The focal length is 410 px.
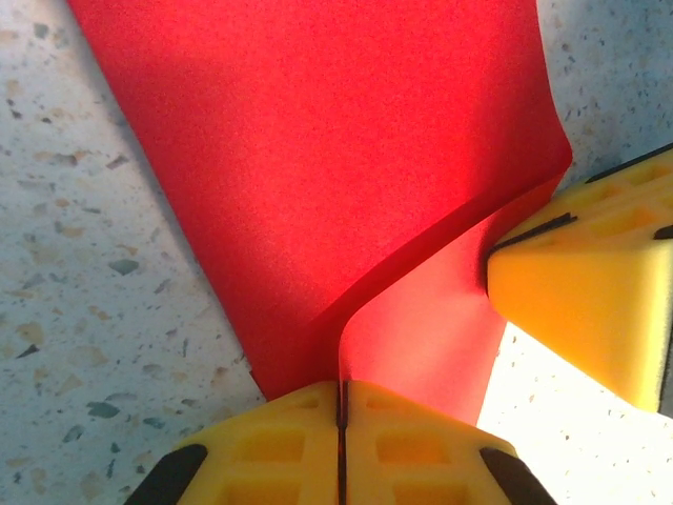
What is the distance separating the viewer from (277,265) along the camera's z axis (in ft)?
0.267

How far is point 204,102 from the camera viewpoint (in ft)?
0.231

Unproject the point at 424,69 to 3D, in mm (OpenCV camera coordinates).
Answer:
(19, -39, 88)

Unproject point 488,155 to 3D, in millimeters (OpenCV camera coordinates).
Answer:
(37, -24, 99)

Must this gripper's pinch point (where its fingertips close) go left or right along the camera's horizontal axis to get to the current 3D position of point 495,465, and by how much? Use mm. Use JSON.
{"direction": "right", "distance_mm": 21}

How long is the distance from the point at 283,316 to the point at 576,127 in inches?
3.75

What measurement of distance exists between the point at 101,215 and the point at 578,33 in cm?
12.2

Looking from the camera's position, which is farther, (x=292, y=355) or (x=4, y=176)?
(x=292, y=355)

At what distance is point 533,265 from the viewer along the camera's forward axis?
0.290 ft

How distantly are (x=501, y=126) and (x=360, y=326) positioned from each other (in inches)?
2.33

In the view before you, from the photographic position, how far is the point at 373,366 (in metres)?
0.094

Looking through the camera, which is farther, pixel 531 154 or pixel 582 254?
pixel 531 154

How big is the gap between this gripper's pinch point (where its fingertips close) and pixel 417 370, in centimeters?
2.0

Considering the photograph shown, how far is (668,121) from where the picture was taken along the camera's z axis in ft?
0.426

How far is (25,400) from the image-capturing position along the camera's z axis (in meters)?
0.068

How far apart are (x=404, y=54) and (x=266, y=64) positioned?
0.099 feet

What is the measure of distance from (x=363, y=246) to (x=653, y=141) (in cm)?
10.8

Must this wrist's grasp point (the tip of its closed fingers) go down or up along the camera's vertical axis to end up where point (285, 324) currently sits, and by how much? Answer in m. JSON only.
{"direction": "up", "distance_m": 0.019}

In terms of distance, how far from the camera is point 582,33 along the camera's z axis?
0.107 m

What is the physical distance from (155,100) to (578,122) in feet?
0.354

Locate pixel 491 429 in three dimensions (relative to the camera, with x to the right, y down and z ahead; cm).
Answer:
(4.5, 5.2, 11.9)

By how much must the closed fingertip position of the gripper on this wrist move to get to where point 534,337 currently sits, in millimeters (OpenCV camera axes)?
(44, -15, 0)

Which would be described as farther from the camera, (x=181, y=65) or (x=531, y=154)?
(x=531, y=154)

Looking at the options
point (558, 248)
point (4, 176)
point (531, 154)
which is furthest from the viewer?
point (531, 154)

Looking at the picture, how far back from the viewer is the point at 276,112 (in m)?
0.076

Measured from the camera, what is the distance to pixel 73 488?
7.3 centimetres

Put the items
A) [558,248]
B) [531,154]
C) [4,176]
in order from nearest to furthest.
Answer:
[4,176] → [558,248] → [531,154]
